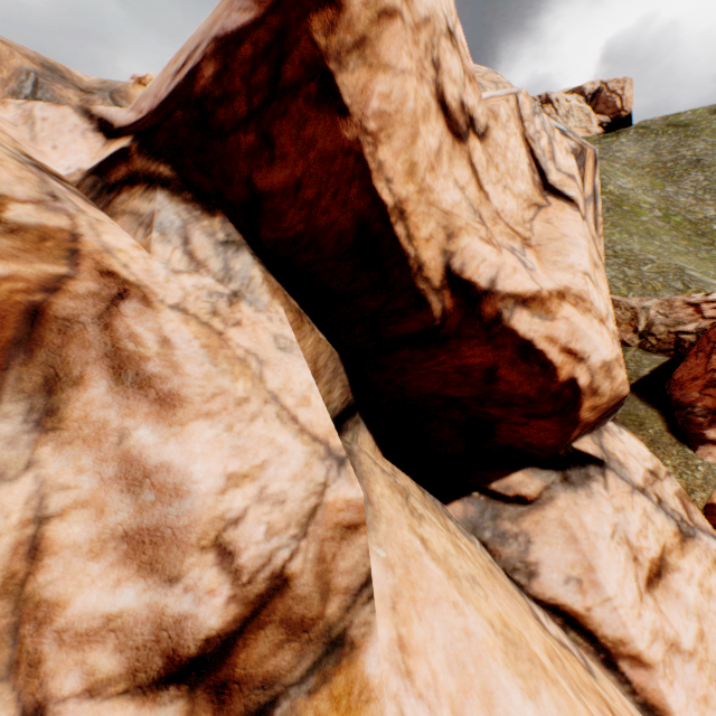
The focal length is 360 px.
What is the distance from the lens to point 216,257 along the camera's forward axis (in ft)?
15.0

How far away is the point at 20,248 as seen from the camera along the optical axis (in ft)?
10.1

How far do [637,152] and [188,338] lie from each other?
266ft

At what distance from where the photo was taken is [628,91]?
72562mm

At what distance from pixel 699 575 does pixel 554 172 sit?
8979 millimetres

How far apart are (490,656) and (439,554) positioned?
1.21 metres

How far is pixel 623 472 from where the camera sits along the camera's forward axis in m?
7.43

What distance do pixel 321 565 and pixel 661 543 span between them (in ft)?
23.9

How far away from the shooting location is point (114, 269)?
3.73 m

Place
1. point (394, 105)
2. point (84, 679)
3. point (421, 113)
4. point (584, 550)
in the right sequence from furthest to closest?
point (584, 550)
point (421, 113)
point (394, 105)
point (84, 679)

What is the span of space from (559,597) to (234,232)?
800 cm

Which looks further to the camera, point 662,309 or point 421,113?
point 662,309

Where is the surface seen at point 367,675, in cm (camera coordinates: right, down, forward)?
(8, 281, 318)

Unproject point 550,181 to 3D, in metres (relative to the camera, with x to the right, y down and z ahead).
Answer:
(4.51, -4.12, 8.38)

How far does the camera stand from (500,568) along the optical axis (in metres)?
6.41

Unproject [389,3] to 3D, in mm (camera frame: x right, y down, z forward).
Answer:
(371, -4115, 4160)

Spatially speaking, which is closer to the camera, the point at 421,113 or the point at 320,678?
the point at 320,678

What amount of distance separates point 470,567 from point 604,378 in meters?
3.96

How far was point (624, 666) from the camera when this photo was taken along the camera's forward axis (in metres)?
5.88

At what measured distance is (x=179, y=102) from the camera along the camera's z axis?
449 cm

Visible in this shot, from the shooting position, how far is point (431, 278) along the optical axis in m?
5.29

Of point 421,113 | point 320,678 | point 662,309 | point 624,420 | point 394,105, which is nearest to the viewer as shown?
point 320,678

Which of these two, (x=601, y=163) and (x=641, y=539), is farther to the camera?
(x=601, y=163)
